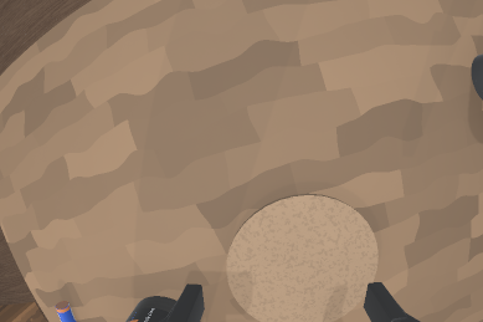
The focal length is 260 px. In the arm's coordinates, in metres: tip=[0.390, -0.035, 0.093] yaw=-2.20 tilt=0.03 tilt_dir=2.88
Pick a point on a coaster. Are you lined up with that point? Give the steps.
Coaster: pixel (302, 261)
Spot straight below the gripper: (281, 265)
Error right in the image ≈ 0.013 m
Error up in the image ≈ 0.003 m
Image right, in the arm's axes = (cos(yaw), sin(yaw)) = (cos(-2.20), sin(-2.20)) = (-0.589, -0.808)
Image up, in the arm's axes = (-sin(yaw), cos(yaw)) = (0.808, -0.589)
Move = error right × image right + error up × image up = 0.013 × (-0.589, -0.808) + 0.003 × (0.808, -0.589) = (-0.005, -0.012) m
Goal = tip + move = (0.390, -0.035) + (-0.005, -0.012) = (0.385, -0.047) m
Distance to move = √((-0.005)² + (-0.012)²) = 0.013 m
Lined up (within 0.02 m)? 0.013 < 0.02, so yes
